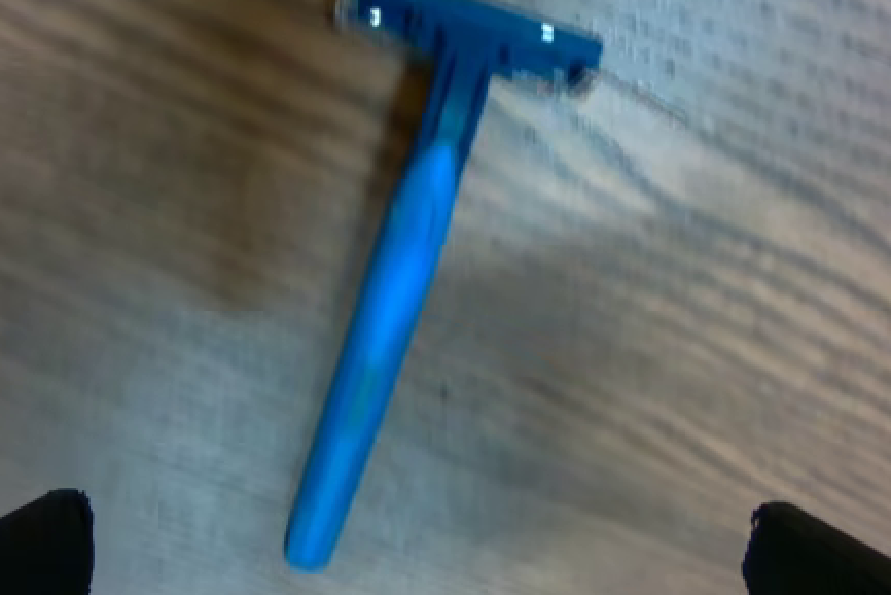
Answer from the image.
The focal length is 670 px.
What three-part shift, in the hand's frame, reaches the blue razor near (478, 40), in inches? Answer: Move 0.4 inches right, 2.4 inches up and 1.7 inches forward.
